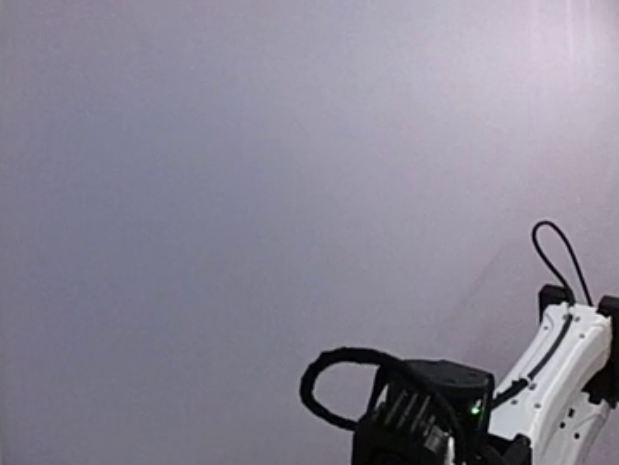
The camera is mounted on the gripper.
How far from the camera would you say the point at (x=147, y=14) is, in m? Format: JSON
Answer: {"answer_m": 0.767}
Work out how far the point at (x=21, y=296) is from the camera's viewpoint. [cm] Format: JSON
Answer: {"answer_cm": 82.6}
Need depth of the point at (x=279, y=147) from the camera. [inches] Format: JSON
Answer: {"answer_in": 29.4}
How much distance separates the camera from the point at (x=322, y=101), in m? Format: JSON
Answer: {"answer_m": 0.735}
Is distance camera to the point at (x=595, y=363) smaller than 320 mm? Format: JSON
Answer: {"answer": false}
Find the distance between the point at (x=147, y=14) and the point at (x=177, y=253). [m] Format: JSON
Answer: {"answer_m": 0.324}
